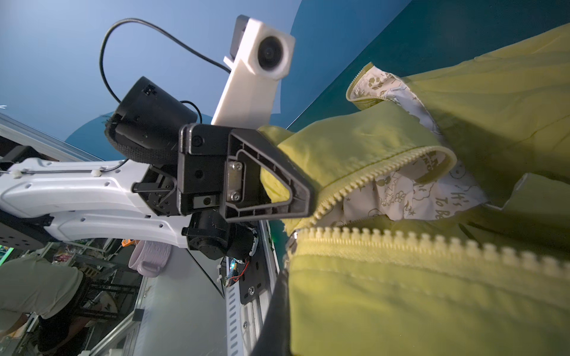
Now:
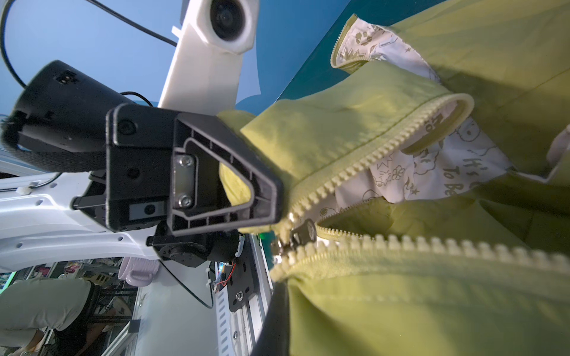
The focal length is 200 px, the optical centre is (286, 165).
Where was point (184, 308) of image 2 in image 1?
[192, 300]
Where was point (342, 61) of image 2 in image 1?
[356, 97]
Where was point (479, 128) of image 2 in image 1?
[465, 169]
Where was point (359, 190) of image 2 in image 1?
[365, 208]
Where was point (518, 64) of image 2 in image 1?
[495, 127]
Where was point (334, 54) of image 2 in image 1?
[349, 90]
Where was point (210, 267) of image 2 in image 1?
[221, 264]
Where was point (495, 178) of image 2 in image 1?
[472, 208]
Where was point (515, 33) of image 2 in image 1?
[495, 102]
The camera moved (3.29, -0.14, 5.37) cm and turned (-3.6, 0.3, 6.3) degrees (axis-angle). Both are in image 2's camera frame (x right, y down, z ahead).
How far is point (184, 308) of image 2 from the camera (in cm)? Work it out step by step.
Same point in image 1: (192, 300)
Lens distortion: small, but non-square pixels can throw off triangulation
Estimated depth ≈ 45.1 cm
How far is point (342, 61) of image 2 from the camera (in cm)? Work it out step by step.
Same point in image 1: (356, 97)
Lens distortion: small, but non-square pixels can throw off triangulation
Estimated depth ≈ 33.4 cm
